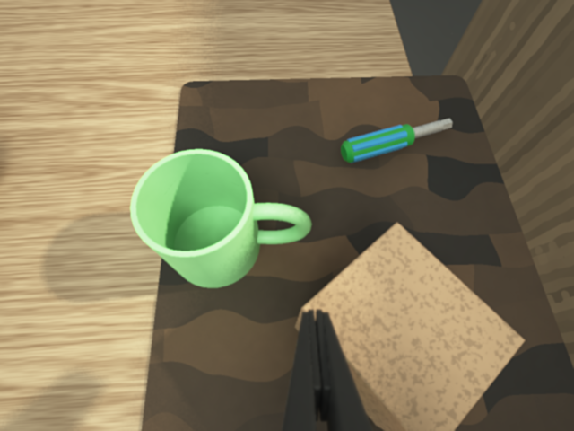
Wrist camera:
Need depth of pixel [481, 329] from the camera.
It's roughly 15.1 centimeters from the lens.
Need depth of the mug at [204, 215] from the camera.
It's roughly 26.1 centimeters from the lens.
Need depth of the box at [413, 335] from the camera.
It's roughly 14.9 centimeters from the lens.
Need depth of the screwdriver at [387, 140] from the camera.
It's roughly 27.6 centimeters from the lens.
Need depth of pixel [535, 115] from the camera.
It's roughly 58.9 centimeters from the lens.
